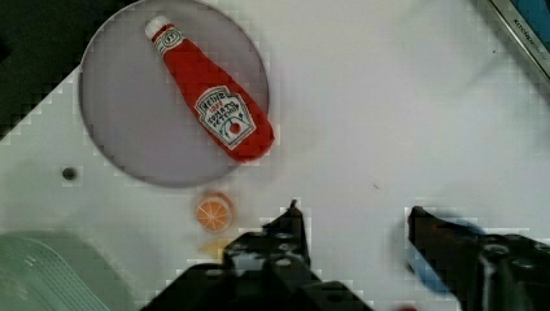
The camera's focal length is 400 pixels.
Input: the move from the orange slice at column 214, row 210 to the ketchup at column 231, row 118 in camera left/right, up/down, forward/back? No need to be exact.
Output: Right 29 mm, up 116 mm, back 54 mm.
Input: Does the orange slice have a width larger than 71 mm? Return a boolean.
Output: False
